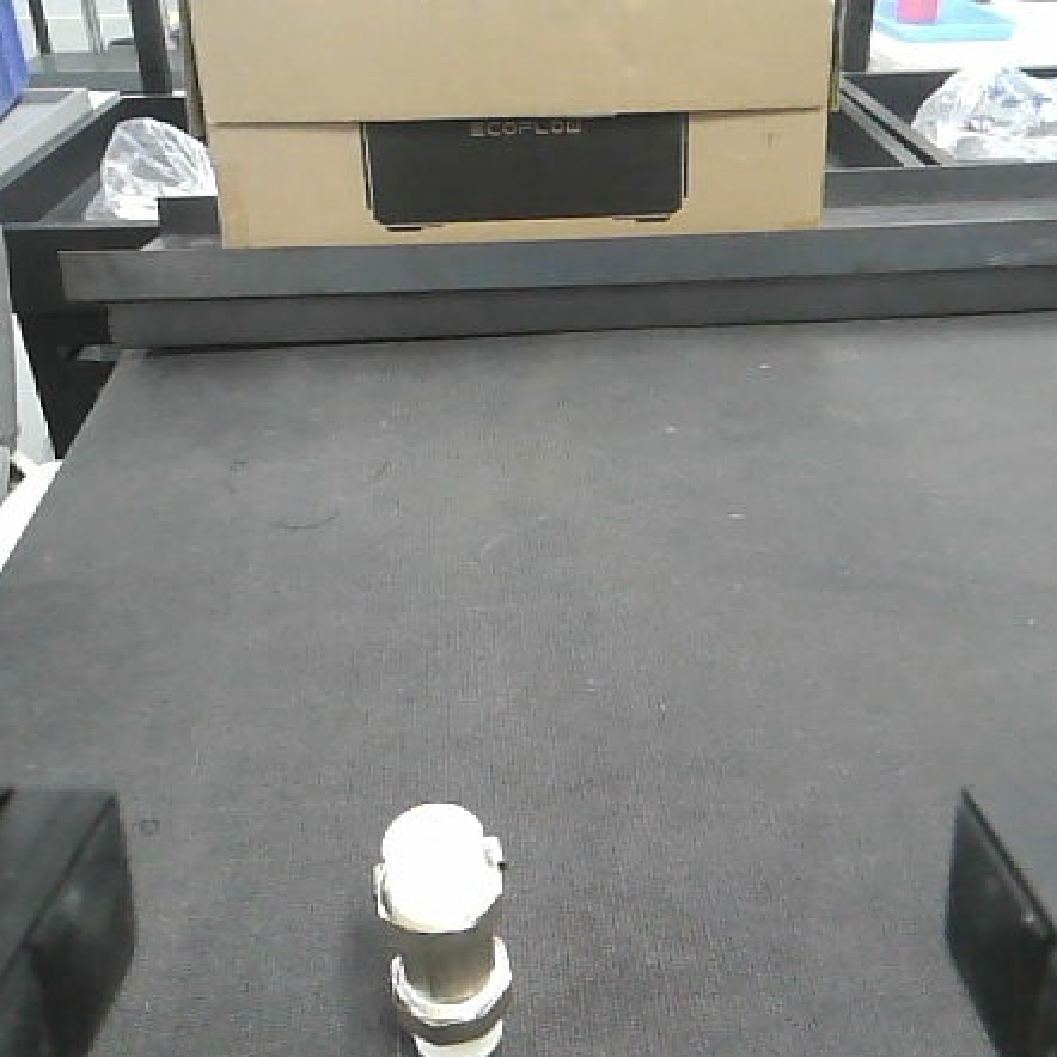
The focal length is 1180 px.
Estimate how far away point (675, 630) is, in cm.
62.0
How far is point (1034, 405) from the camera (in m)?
0.835
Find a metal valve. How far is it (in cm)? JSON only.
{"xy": [441, 871], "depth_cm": 36.7}
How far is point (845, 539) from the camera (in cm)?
69.1
